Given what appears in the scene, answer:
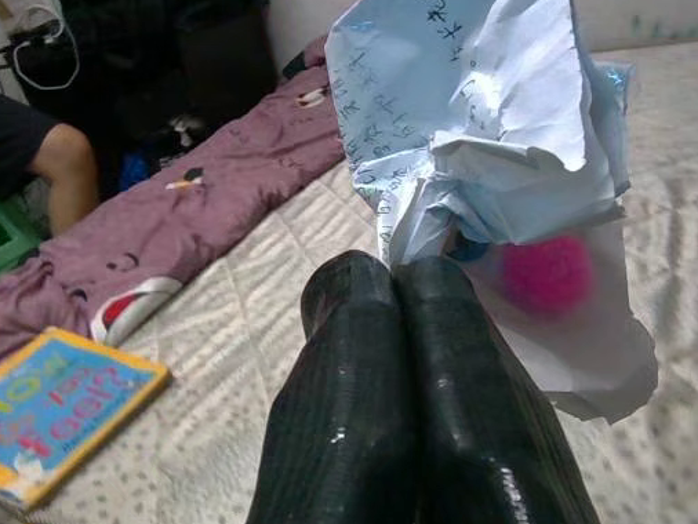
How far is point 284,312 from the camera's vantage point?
60.5 centimetres

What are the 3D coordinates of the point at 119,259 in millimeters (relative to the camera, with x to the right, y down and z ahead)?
(-311, -2, 750)

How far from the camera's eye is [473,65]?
0.131m

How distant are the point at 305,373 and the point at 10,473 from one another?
1.671 ft

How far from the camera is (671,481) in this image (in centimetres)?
34.0

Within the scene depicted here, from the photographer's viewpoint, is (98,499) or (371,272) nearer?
(371,272)

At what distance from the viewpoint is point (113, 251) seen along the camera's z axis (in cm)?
79.5

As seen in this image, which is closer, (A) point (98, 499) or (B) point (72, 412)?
(A) point (98, 499)

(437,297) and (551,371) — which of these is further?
(551,371)

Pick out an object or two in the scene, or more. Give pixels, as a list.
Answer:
- paper (487, 134)

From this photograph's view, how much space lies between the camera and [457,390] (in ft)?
0.208

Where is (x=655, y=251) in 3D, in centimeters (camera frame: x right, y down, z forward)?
(30.4, -1.0, 55.0)

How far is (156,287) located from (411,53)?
599 millimetres

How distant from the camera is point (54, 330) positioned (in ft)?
2.045

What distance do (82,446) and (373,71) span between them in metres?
0.460

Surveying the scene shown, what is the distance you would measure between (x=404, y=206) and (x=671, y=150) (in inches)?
29.90

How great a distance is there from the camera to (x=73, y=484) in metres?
0.455

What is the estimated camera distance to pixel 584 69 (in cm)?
10.3
